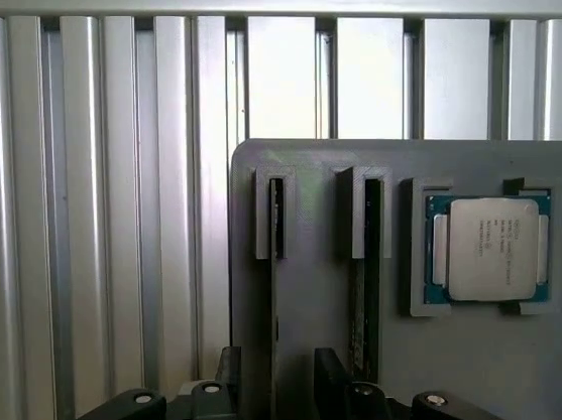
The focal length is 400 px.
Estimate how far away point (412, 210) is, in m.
0.162
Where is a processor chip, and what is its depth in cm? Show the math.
Location: (483, 249)
Endpoints: (427, 249), (546, 250)
Apparent size = sqrt((546 - 427)^2 + (250 - 249)^2) = 119 px
Physical size ≈ 5.1 cm
Depth = focal length * physical size / apparent size = 400 * 5.1 / 119 = 17.1 cm
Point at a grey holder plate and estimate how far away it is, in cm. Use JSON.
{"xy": [318, 161], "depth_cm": 17.0}
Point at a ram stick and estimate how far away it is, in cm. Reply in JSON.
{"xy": [275, 252], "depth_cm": 15.3}
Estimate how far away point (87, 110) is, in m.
0.176
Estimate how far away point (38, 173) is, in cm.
17.6
